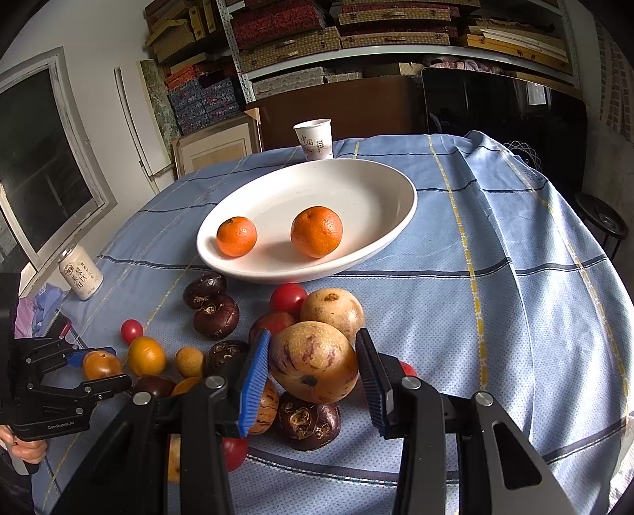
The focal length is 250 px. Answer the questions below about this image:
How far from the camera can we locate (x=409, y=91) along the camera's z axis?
959 mm

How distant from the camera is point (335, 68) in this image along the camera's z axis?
1.069m

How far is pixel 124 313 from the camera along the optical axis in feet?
0.826

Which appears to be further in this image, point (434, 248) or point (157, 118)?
point (157, 118)

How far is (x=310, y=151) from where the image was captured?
45.5 cm

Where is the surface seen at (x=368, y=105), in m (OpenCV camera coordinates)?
(0.253, -0.745, 1.062)

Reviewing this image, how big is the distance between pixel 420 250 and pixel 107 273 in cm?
50.4

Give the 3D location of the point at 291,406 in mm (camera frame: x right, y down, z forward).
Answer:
(-14, 83, 123)

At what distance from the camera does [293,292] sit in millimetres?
189

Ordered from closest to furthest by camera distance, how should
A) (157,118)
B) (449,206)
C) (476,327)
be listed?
1. (476,327)
2. (449,206)
3. (157,118)

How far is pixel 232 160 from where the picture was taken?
650 millimetres

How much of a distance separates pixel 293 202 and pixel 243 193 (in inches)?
3.12

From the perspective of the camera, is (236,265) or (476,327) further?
(236,265)

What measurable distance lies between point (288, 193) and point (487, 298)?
0.970 ft

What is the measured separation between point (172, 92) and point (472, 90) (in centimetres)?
176.2

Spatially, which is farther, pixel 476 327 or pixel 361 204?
pixel 361 204

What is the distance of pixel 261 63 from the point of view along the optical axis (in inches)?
40.14

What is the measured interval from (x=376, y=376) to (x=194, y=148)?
1645mm

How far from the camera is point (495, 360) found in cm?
12.6

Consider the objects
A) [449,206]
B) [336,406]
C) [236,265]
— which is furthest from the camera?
[449,206]

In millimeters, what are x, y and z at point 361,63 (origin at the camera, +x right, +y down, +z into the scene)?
(232, -1018, 1022)

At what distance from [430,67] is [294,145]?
814 mm

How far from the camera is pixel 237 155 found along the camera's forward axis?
51.09 inches
